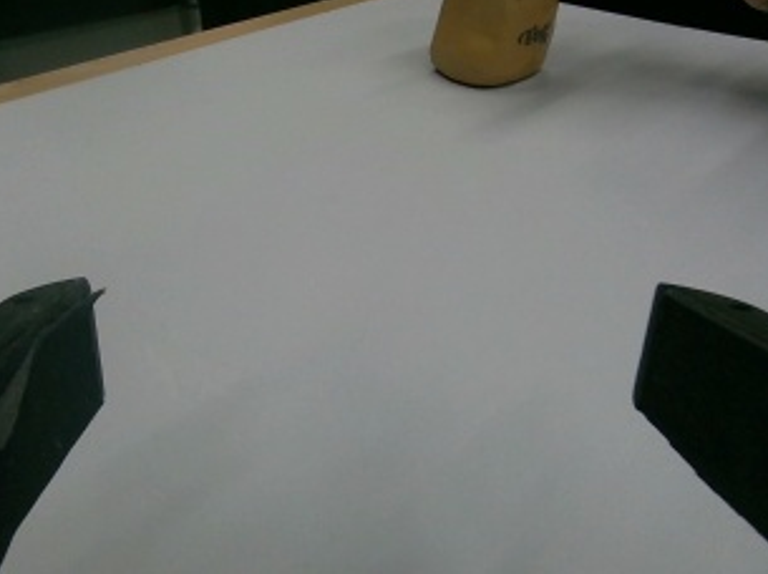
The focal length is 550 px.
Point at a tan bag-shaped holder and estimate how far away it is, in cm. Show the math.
Location: (499, 3)
Endpoints: (436, 27), (552, 27)
Size in pixels = 552 − 436 = 116 px
Physical size ≈ 7.6 cm
Distance = focal length × physical size ÷ size in pixels = 550 × 7.6 ÷ 116 = 36.0 cm
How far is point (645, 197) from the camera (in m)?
0.27
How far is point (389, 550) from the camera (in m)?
0.14
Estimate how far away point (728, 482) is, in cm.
7.5
